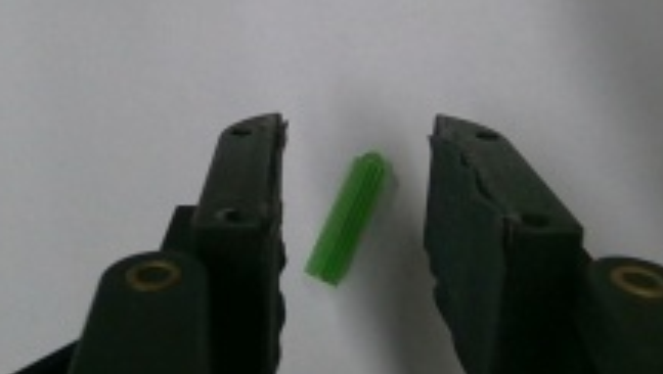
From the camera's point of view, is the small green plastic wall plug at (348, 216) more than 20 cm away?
No.
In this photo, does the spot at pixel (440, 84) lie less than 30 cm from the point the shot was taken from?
Yes.
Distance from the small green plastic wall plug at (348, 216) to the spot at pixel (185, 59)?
Roughly 5.0 cm.
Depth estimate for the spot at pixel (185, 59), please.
Roughly 14.0 cm.
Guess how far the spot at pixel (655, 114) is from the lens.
Roughly 12.5 cm.
